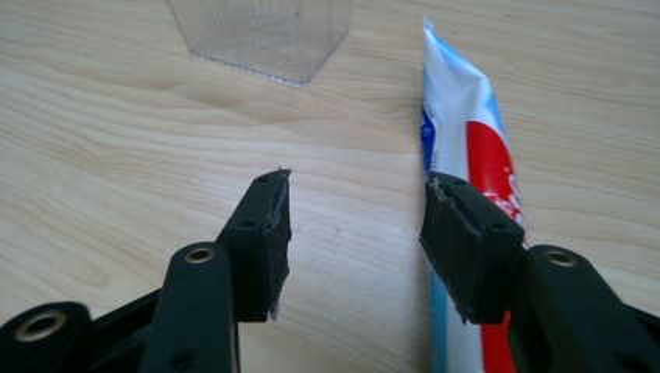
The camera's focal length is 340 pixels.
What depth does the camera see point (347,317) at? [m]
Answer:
about 0.145 meters
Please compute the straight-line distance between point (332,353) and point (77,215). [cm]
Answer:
about 14.9 centimeters
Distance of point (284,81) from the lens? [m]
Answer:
about 0.230 meters
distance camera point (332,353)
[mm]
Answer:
about 138 millimeters
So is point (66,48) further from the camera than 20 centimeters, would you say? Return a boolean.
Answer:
true
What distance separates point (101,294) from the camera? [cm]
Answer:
about 15.3 centimeters
